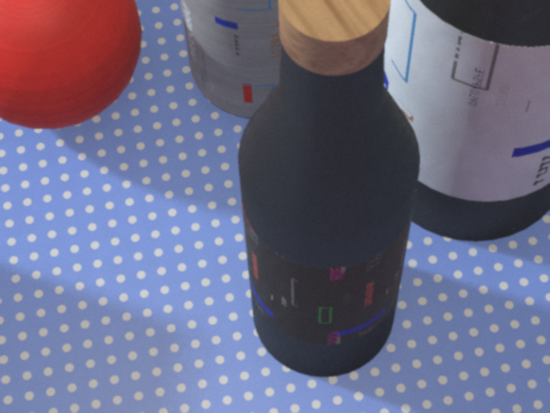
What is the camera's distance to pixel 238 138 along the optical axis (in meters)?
0.59

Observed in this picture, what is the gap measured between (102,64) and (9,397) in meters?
0.14

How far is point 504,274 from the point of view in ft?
1.85

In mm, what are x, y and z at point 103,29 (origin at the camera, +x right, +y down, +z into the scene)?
(-71, -73, 546)

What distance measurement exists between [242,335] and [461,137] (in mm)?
131

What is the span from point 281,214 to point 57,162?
20.0 centimetres

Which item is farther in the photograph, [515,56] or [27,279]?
[27,279]

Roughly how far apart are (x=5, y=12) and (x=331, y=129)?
0.674 feet

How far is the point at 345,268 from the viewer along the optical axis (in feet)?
1.45

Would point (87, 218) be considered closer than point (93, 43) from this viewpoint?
No

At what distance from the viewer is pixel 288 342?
0.52m

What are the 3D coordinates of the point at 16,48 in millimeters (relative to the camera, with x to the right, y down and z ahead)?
(-105, -64, 536)

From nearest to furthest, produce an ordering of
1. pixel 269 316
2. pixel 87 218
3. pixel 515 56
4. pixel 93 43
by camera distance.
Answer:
pixel 515 56, pixel 269 316, pixel 93 43, pixel 87 218

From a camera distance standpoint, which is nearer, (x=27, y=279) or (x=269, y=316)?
(x=269, y=316)

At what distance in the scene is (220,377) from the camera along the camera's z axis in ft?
1.79

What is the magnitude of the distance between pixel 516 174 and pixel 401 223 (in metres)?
0.09

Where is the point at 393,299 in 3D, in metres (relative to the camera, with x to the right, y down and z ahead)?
(0.045, 0.036, 0.506)

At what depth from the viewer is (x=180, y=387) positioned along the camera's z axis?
0.55m

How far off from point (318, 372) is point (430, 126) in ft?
0.38

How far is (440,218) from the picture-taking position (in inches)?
21.93

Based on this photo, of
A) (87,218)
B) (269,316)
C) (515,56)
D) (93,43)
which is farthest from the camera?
(87,218)

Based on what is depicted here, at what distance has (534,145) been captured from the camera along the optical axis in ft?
1.62

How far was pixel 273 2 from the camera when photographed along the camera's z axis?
0.51 m
